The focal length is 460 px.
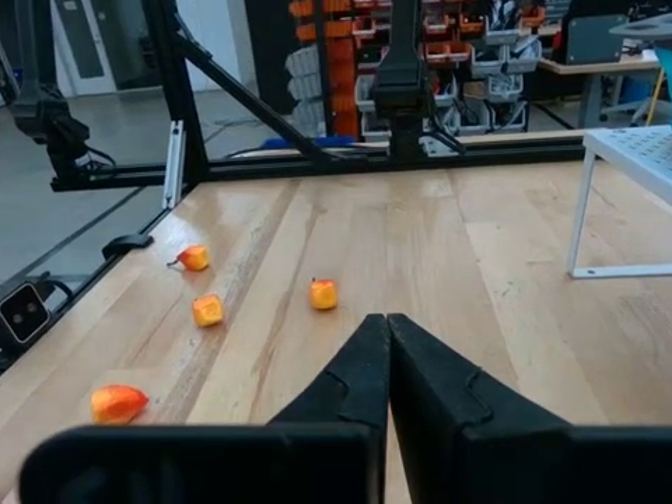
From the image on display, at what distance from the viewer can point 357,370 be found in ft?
0.242

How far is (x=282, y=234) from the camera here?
0.578m

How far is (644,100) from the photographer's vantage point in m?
3.449

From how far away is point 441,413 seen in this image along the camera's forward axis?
0.063 meters

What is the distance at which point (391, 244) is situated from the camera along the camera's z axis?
1.714ft

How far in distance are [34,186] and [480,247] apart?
4.294m

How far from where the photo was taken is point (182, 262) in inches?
20.18

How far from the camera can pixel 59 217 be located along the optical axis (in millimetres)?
3120

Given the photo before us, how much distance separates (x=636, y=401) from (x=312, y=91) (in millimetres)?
2717

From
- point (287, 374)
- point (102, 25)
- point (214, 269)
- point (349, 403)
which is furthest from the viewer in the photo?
point (102, 25)

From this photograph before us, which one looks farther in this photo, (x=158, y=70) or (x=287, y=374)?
(x=158, y=70)

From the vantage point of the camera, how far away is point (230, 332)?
404 millimetres

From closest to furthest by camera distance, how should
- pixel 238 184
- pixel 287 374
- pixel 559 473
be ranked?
pixel 559 473 → pixel 287 374 → pixel 238 184

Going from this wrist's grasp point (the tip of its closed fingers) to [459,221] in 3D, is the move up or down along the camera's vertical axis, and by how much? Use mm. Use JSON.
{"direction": "up", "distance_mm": 56}

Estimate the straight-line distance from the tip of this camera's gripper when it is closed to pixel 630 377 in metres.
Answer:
0.293

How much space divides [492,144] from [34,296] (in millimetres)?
694

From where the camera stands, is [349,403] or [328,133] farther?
[328,133]

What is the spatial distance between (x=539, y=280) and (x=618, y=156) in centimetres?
14.5

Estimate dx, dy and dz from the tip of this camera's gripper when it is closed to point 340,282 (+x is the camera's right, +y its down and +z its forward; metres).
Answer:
(-0.006, 0.012, 0.353)

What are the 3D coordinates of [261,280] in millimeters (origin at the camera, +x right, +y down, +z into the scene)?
(-80, 30, 480)

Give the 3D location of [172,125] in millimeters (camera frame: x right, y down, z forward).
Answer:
(-266, -207, 734)

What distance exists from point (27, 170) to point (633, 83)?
5.278m

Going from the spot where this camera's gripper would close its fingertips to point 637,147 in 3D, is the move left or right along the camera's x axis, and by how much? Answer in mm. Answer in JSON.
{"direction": "right", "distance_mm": 209}

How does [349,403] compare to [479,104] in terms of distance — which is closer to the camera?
[349,403]

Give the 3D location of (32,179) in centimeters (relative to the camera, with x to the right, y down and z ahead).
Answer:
(-266.5, -63.5, 394.9)

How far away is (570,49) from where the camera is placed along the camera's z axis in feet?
6.777

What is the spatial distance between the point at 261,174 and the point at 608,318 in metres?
0.570
